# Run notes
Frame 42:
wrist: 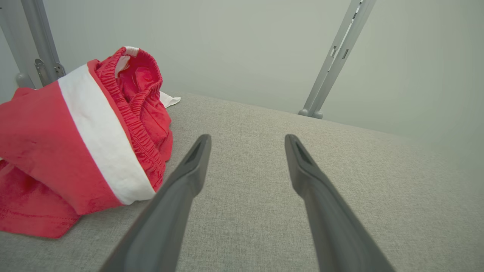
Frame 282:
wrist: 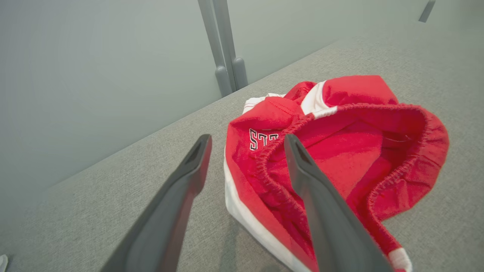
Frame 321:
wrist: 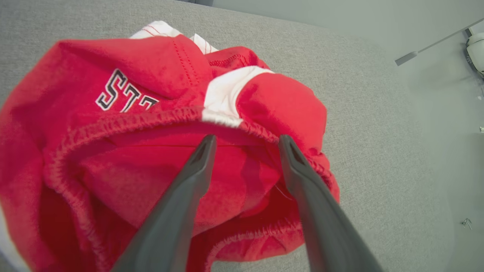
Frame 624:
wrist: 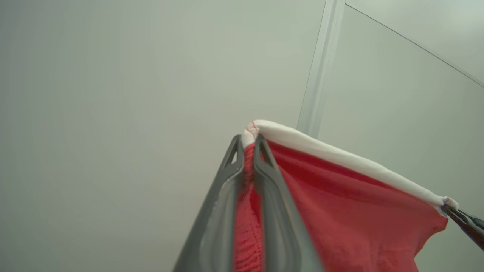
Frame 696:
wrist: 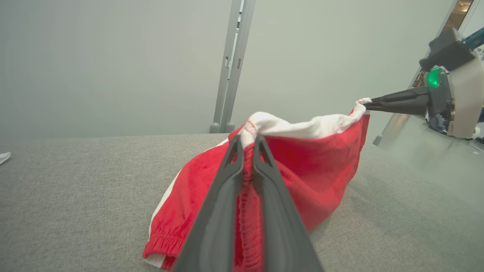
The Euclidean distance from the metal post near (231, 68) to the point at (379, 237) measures 62.5 cm.
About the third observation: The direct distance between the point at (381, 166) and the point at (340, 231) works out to 26.9 cm.
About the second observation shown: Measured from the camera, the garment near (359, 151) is 17.9 cm away.
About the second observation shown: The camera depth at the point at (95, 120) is 49.8 cm.
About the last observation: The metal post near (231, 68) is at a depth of 68.6 cm.
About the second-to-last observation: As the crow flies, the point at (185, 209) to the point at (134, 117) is 20.8 cm.
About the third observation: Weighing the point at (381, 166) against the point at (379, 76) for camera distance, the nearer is the point at (381, 166).
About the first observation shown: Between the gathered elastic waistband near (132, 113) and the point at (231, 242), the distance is 16.8 cm.
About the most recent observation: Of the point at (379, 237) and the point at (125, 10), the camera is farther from the point at (125, 10).
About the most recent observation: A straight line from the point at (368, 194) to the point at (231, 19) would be 61.9 cm long.
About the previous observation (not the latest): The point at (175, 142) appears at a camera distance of 37.7 cm.
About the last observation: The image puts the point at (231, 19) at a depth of 60.5 cm.
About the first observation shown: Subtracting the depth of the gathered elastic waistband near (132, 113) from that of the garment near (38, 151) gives -4.8 cm.
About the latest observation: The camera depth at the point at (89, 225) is 18.3 cm.
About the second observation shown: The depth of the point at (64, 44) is 36.7 cm.
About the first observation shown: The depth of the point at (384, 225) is 23.3 cm.
